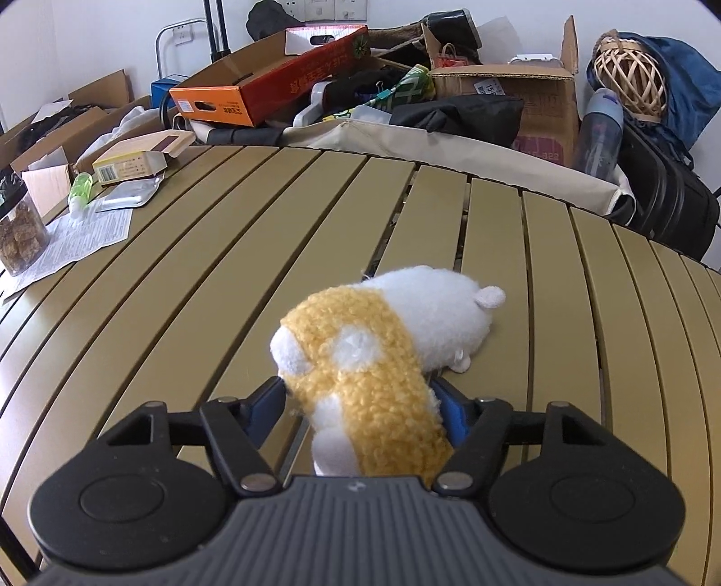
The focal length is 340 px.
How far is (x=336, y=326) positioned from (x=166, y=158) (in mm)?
411

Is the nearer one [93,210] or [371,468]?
[371,468]

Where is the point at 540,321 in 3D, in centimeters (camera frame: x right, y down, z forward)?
(13.1, 1.5, 21.6)

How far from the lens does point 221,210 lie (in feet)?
1.008

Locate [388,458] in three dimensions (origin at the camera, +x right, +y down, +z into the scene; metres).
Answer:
(0.010, 0.055, 0.109)

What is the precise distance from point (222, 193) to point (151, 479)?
334 mm

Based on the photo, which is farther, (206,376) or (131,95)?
(131,95)

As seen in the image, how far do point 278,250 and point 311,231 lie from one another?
0.117 feet

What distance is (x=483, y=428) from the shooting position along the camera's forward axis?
8.2cm

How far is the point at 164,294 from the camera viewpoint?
0.764ft

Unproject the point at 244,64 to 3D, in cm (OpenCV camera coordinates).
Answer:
(-24.7, -51.1, 56.3)

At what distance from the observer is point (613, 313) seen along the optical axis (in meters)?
0.218

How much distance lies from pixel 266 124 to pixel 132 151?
0.685ft

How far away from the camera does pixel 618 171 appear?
35.8cm

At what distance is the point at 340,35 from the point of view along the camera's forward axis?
0.544 m

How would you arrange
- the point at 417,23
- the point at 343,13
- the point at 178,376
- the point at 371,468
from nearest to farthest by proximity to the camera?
the point at 371,468
the point at 178,376
the point at 417,23
the point at 343,13

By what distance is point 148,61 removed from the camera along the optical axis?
0.844 m

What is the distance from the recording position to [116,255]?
27.0cm

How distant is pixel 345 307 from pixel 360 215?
171 mm

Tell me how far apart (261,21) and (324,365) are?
955 millimetres

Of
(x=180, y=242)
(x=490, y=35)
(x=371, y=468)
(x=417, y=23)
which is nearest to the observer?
(x=371, y=468)

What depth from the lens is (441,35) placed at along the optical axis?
51.3 centimetres

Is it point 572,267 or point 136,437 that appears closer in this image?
point 136,437
